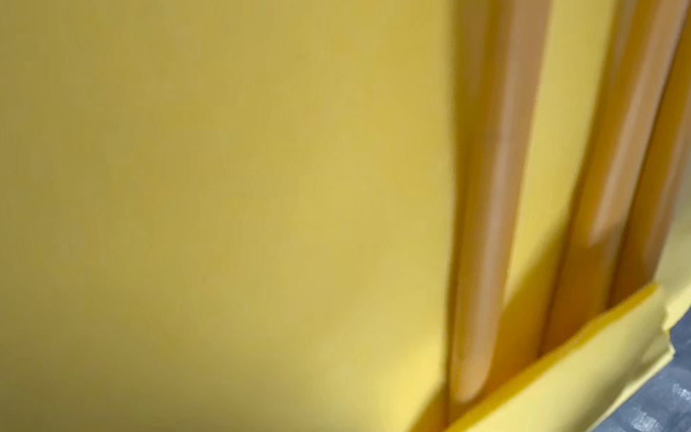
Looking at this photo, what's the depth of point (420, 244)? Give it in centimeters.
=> About 6.7 centimeters
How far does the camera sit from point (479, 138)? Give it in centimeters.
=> About 6.2 centimeters
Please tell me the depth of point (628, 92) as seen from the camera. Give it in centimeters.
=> About 7.5 centimeters
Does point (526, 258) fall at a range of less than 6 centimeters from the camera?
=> No
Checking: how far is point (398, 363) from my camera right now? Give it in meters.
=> About 0.076 meters
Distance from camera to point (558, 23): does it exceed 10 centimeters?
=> No
